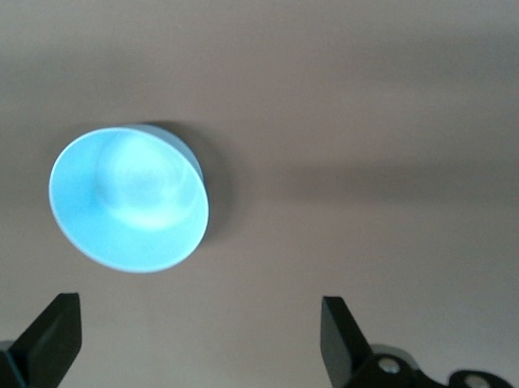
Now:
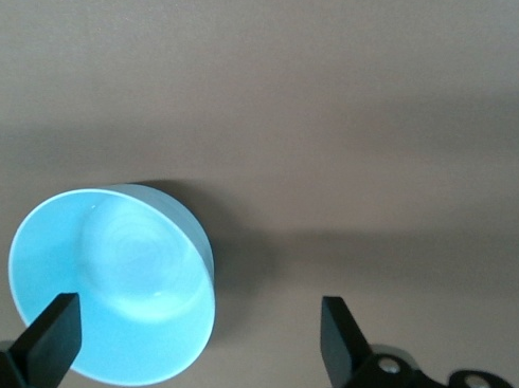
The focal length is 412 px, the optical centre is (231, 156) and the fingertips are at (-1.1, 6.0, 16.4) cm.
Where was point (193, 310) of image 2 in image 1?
[188, 220]
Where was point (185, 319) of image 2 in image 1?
[182, 227]
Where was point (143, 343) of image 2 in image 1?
[146, 243]
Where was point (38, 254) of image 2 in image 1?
[67, 178]
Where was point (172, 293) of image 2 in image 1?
[170, 206]
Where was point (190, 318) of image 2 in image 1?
[185, 226]
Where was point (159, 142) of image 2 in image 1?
[161, 90]
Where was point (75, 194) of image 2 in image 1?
[97, 133]
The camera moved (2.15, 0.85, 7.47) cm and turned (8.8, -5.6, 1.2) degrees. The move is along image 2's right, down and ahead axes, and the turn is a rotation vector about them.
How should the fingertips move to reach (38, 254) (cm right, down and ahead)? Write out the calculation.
In image 1: (67, 178)
Lens distortion: small
With the camera's turn undone = (67, 178) rotated by (-8.8, 5.6, -1.2) degrees = (110, 244)
Parallax in x = 110 - 38 = 72 px
Pixels from centre = 110 - 231 = -121 px
Depth = (focal length * move right - pixels from centre * move ahead) / parallax = (412 * 2.15 - (-121) * 7.47) / 72 = (885.8 - (-903.87)) / 72 = 1789.67 / 72 = 24.9 cm
Right of the camera ~ -11.8 cm
Down from the camera ~ 6.0 cm
From the fingertips = (right, down, depth) - fingertips = (-11.8, 6.0, 24.9) - (-1.1, 6.0, 16.4) = (-10.7, 0.0, 8.5) cm
Between the fingers? no
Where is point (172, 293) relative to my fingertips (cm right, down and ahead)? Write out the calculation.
In image 1: (170, 206)
Lens distortion: small
With the camera's turn undone = (170, 206) rotated by (-8.8, 5.6, -1.2) degrees = (211, 272)
Parallax in x = 211 - 172 = 39 px
Pixels from centre = 211 - 231 = -20 px
Depth = (focal length * move right - pixels from centre * move ahead) / parallax = (412 * 2.15 - (-20) * 7.47) / 39 = (885.8 - (-149.4)) / 39 = 1035.2 / 39 = 26.5 cm
Right of the camera = (x - centre x) * depth / focal length = (172 - 231) * 26.5 / 412 = -3.8 cm
Down from the camera = (y - centre y) * depth / focal length = (293 - 156) * 26.5 / 412 = 8.8 cm
From the fingertips = (right, down, depth) - fingertips = (-3.8, 8.8, 26.5) - (-1.1, 6.0, 16.4) = (-2.7, 2.8, 10.1) cm
Between the fingers? no
